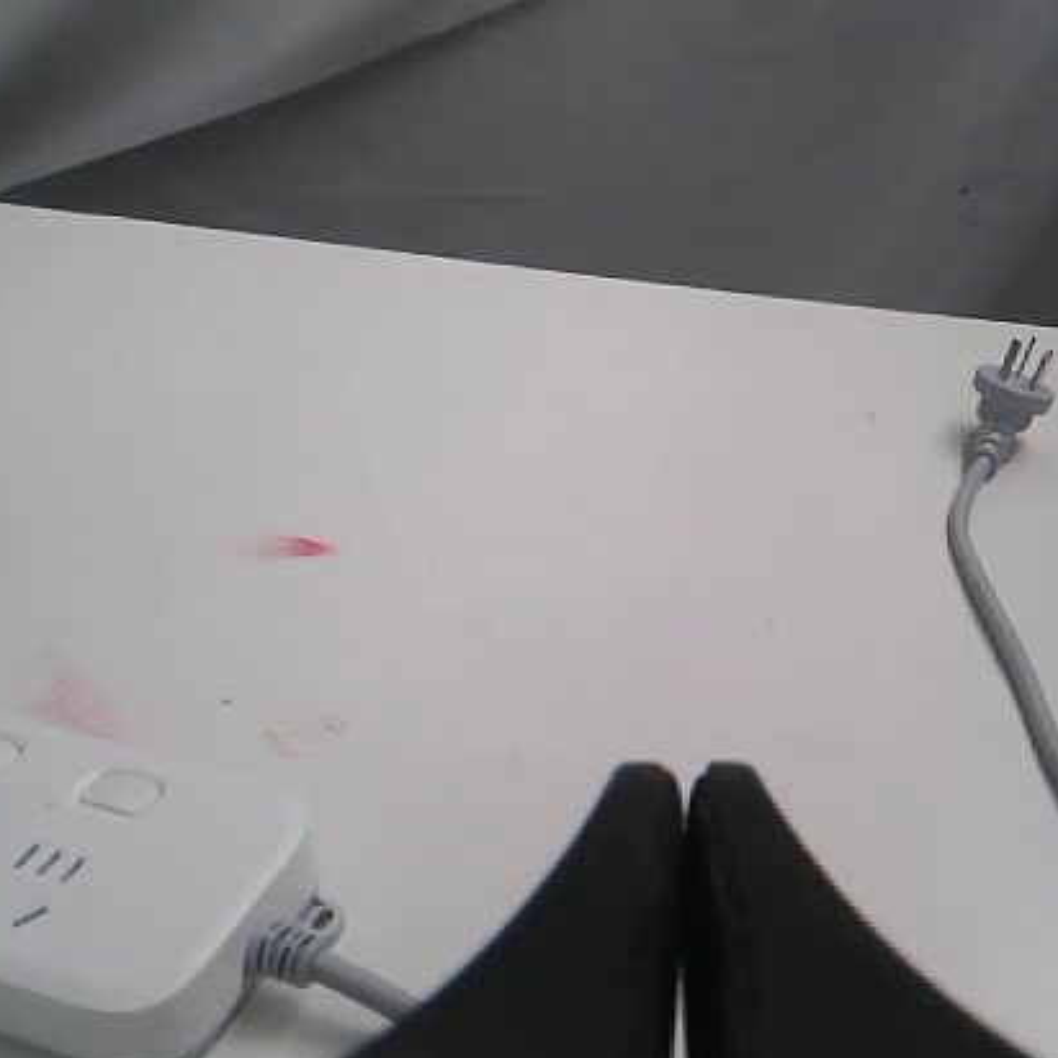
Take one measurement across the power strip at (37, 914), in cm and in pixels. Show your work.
Real size ≈ 7.6 cm
Opposite edges: (0, 1030), (94, 740)
Apparent size = √((94 − 0)² + (1030 − 740)²) = 305 px
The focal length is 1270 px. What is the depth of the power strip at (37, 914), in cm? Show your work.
Depth = focal length × real size / apparent size = 1270 × 7.6 / 305 = 31.6 cm
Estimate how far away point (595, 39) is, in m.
1.126
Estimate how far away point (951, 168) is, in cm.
115.4
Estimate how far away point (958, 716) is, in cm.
41.0
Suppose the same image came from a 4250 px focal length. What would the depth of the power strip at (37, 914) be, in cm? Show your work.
Depth = focal length × real size / apparent size = 4250 × 7.6 / 305 = 105.9 cm
